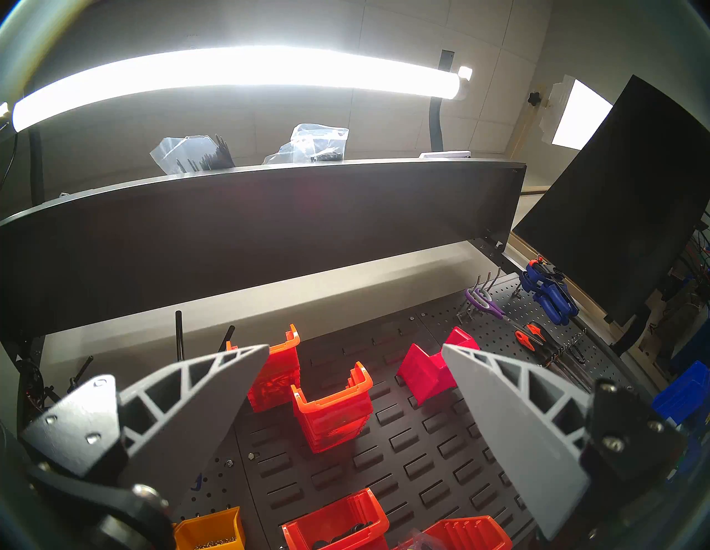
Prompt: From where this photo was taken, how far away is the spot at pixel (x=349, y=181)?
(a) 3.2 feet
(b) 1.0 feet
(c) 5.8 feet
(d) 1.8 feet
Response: (d)

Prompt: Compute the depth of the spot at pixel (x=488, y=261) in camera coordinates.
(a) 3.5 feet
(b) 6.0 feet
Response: (a)

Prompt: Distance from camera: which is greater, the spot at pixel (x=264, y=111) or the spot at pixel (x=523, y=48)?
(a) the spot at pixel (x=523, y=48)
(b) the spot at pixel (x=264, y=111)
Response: (a)

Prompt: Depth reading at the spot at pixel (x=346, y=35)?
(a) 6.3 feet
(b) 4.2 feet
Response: (b)

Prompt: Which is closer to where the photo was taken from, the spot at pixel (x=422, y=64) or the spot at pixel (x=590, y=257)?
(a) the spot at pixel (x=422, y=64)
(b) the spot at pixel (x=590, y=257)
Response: (b)

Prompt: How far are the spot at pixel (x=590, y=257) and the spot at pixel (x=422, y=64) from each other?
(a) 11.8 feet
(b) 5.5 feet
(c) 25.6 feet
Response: (b)

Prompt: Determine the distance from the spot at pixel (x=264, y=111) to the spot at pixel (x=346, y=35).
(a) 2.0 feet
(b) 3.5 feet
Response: (a)

